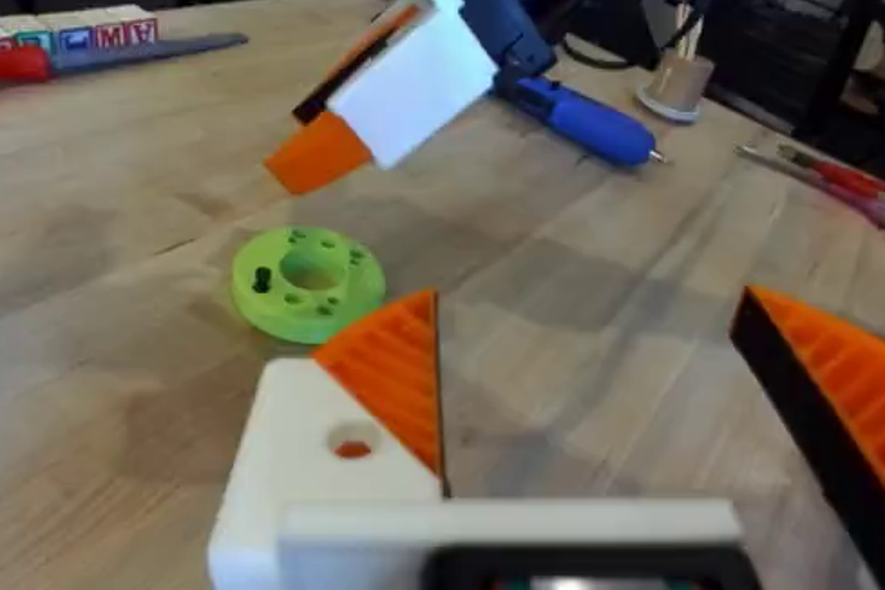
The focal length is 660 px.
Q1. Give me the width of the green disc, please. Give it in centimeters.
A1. Approx. 8.6 centimetres.

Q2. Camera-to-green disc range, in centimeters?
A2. Approx. 40.4 centimetres.

